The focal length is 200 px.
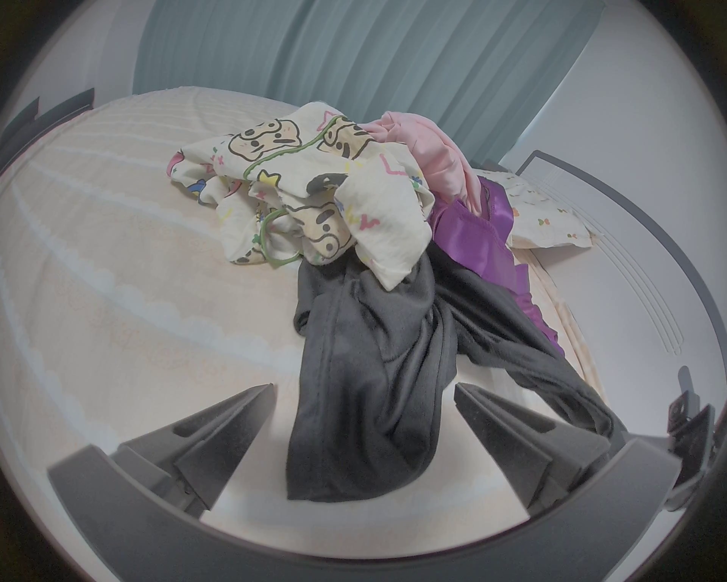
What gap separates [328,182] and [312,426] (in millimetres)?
123

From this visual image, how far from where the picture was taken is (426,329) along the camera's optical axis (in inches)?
4.79

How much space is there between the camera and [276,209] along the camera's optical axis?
4.89 inches

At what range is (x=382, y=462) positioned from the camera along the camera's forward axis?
76mm

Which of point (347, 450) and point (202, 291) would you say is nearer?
point (347, 450)

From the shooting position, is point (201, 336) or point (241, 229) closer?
point (201, 336)

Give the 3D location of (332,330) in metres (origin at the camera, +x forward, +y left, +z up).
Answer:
(0.101, 0.016, -0.021)

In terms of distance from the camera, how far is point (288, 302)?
0.127 metres

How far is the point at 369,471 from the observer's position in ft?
0.240

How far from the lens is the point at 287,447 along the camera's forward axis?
7.7 cm

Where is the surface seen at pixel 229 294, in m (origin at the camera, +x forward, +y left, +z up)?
(0.111, 0.085, -0.002)

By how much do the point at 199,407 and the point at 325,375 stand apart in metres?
0.067

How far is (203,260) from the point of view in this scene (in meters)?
0.114

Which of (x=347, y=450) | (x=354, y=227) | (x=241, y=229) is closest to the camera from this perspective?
(x=347, y=450)

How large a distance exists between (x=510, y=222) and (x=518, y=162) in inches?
48.29

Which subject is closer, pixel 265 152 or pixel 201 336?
pixel 201 336

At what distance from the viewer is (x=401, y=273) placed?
0.357 feet

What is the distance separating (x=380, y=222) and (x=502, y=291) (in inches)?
4.39

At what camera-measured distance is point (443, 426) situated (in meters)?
0.115

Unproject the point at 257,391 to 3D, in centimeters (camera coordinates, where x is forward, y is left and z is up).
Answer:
(7.7, 4.8, -4.6)

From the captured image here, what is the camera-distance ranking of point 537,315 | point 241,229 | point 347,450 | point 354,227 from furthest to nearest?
point 537,315
point 241,229
point 354,227
point 347,450

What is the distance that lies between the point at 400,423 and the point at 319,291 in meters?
0.092
